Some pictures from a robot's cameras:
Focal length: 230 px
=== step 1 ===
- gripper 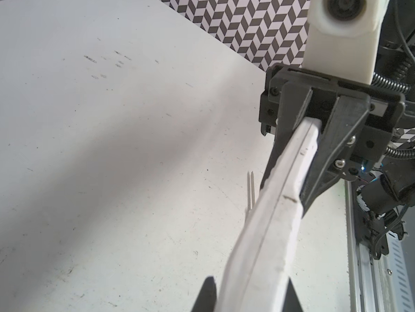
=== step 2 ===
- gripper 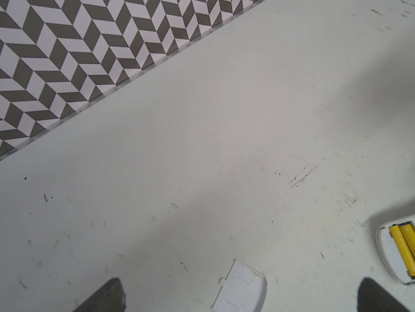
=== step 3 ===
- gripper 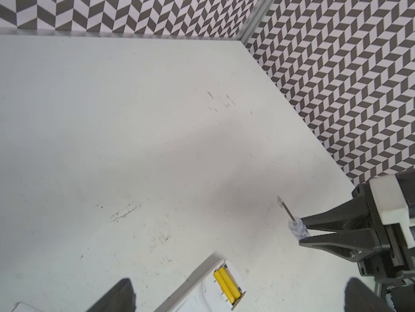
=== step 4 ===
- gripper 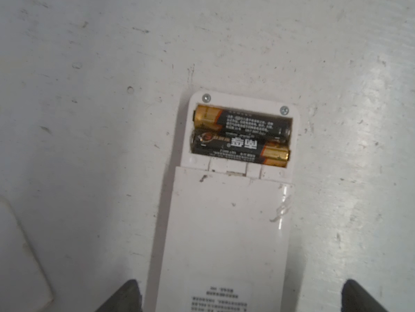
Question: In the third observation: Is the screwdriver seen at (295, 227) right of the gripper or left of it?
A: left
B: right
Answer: B

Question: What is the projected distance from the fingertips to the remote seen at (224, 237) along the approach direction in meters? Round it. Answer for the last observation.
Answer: 0.02 m

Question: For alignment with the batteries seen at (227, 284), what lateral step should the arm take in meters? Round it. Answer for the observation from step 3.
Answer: left by 0.01 m

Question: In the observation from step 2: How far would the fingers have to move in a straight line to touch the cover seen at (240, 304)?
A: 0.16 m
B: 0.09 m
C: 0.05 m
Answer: A

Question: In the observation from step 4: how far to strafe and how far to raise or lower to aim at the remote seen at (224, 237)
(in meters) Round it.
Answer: left by 0.00 m / up by 0.01 m

